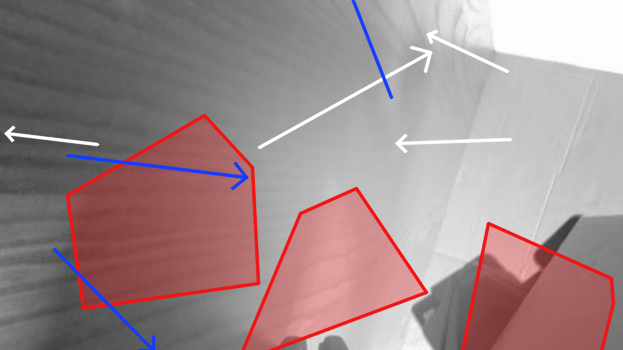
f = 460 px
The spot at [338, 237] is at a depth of 32.7cm.
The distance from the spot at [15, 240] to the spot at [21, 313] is 2.1cm.
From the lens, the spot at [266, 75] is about 18.0cm away.
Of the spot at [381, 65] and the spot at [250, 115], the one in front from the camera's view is the spot at [250, 115].
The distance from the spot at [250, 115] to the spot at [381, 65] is 15.5cm.
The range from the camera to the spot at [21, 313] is 10.9cm.
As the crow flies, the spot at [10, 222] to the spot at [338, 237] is 24.6cm.
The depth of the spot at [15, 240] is 10.2cm.
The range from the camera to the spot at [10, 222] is 10.0cm.
